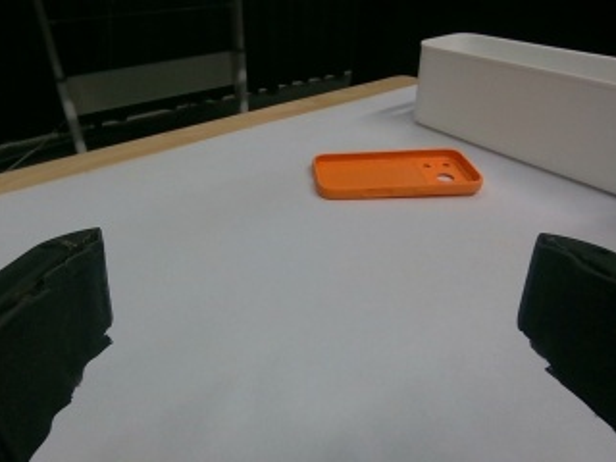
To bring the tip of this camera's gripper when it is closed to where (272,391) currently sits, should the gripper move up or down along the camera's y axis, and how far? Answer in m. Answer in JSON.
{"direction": "down", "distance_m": 0.077}

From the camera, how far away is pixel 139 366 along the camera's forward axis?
0.227 m

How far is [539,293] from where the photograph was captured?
0.090m

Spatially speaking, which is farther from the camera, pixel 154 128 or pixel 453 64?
pixel 154 128

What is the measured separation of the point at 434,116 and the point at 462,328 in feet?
1.046

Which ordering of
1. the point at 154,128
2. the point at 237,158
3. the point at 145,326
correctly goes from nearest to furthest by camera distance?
the point at 145,326
the point at 237,158
the point at 154,128

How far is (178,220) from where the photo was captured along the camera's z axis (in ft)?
1.135

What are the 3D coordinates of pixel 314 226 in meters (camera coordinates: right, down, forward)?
(0.005, -0.004, 0.346)

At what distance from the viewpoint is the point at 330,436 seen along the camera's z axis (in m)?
0.202

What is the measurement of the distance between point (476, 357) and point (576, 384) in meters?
0.175

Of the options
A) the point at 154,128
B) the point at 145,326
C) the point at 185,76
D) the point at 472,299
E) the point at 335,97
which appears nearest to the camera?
the point at 145,326

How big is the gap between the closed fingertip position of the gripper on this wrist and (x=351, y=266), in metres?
0.196

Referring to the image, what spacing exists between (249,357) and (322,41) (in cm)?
264.8

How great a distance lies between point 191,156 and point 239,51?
1528mm

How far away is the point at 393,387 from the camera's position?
8.92 inches

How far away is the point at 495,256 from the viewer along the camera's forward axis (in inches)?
12.70

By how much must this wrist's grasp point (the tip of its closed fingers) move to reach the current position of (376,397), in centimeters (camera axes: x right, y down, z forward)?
(3.5, 7.9, 10.7)

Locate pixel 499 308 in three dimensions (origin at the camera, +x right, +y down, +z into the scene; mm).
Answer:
(123, 50, 279)

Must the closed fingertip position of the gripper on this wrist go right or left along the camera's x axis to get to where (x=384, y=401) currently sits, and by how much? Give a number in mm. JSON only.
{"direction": "right", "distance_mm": 38}

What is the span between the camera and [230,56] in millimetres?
1824

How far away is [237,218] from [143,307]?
0.117 m

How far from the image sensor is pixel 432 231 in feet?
1.134

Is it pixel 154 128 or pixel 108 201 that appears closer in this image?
pixel 108 201

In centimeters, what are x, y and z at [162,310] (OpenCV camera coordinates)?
(-9.4, 5.2, 26.3)

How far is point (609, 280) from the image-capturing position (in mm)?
75

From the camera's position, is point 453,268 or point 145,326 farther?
point 453,268

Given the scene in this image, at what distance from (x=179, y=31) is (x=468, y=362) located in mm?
1990
